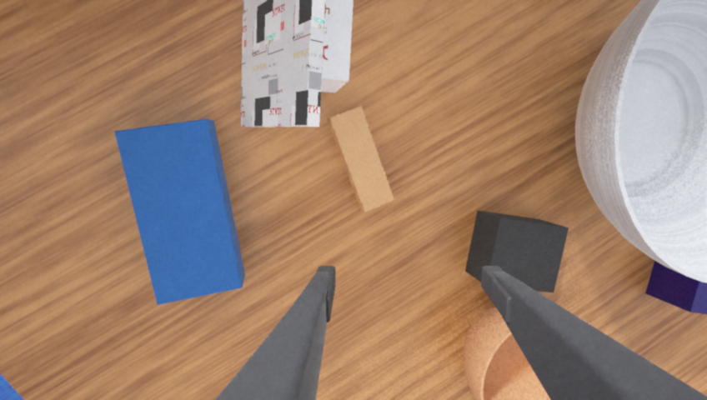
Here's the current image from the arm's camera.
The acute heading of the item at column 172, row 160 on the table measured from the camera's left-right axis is 82°.
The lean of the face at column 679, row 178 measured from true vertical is 46°.
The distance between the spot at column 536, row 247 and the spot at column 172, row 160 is 12.5 in.
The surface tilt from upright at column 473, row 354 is 10°.
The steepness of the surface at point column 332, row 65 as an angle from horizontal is 0°.
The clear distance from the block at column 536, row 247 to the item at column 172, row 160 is 8.4 in.
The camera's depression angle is 76°.
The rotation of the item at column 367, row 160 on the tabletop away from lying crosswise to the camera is 69°.
